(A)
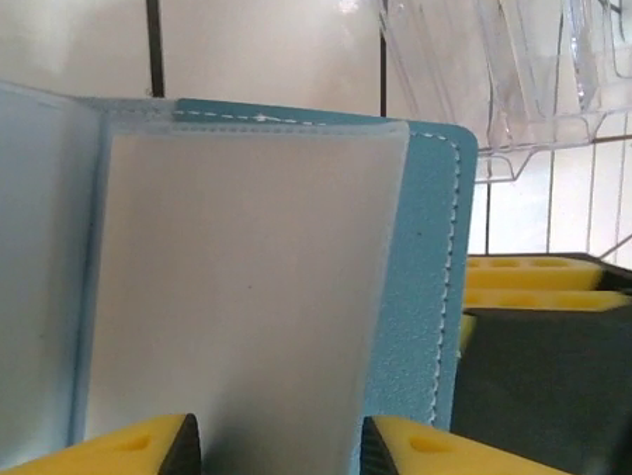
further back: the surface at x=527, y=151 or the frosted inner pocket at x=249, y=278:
The surface at x=527, y=151
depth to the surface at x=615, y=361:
10.9 cm
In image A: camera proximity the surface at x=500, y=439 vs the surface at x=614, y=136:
The surface at x=500, y=439
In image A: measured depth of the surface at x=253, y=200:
8.6 cm
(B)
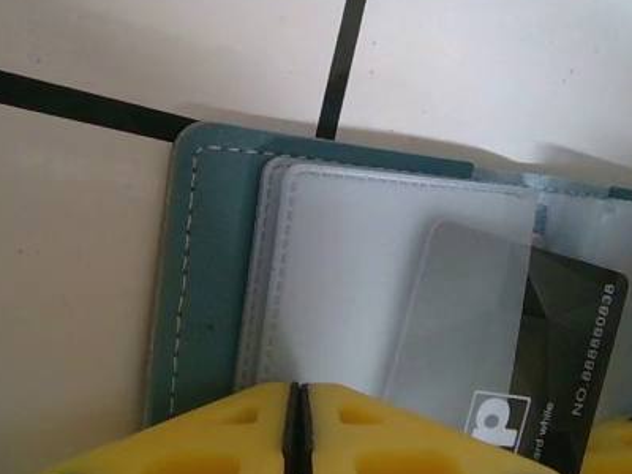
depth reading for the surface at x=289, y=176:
9.0 cm
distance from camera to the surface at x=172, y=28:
8.4 cm
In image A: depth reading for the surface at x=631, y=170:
55.4 cm
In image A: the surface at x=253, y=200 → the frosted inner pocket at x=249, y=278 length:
1.3 cm
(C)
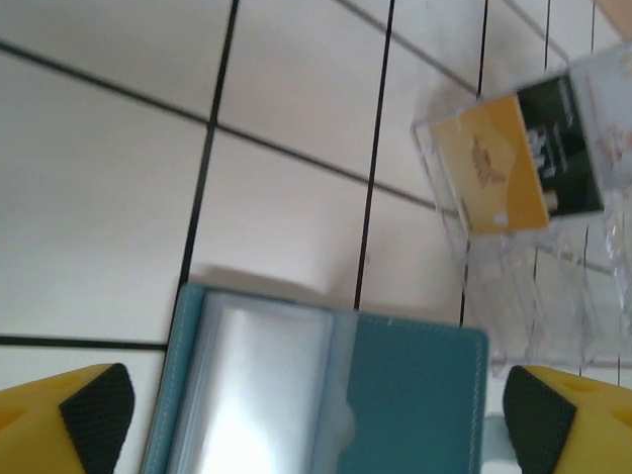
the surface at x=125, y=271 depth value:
15.8 cm
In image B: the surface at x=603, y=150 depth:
14.6 cm
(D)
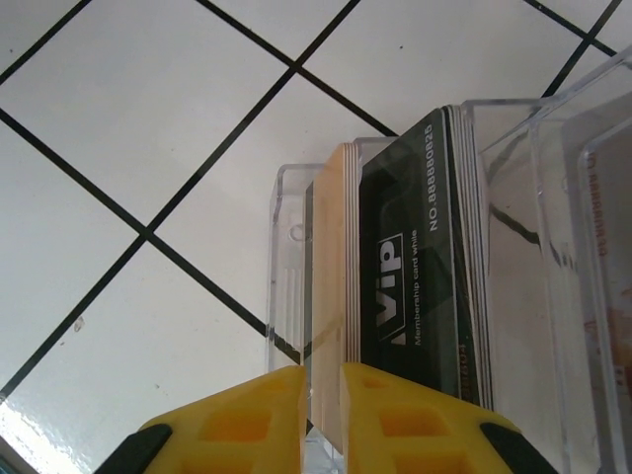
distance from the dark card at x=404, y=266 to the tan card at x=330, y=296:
2.9 cm
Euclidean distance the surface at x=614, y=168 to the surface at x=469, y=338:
5.1 cm
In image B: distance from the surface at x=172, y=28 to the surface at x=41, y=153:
2.5 cm
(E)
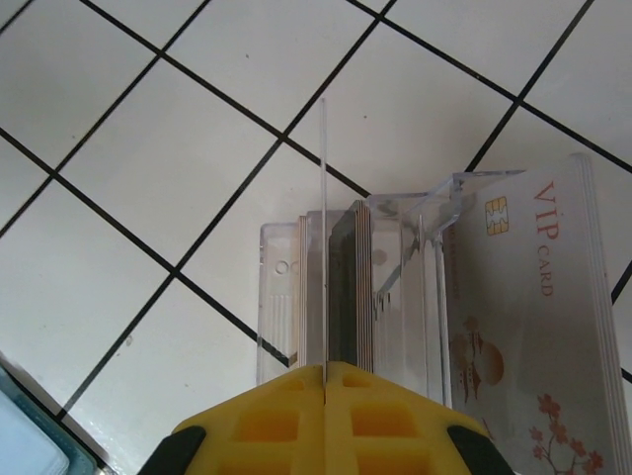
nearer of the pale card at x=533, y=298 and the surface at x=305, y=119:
The pale card at x=533, y=298
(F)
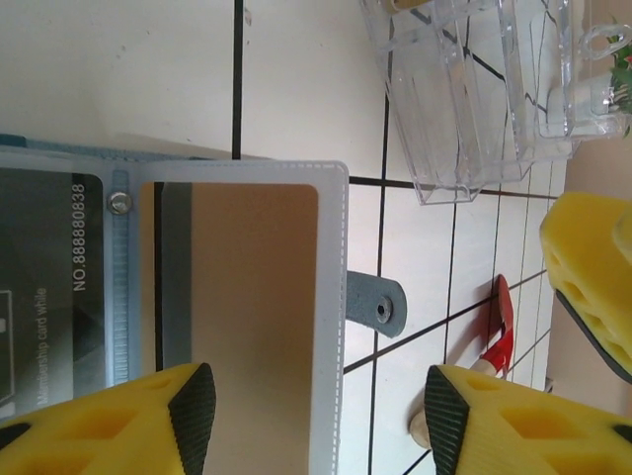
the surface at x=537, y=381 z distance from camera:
57.4 cm
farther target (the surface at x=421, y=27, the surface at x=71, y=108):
The surface at x=421, y=27
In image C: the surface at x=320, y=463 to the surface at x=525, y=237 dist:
18.8 cm
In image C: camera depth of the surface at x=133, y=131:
16.2 cm
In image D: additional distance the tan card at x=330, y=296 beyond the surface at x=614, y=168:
3.0 cm
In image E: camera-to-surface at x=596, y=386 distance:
9.2 cm
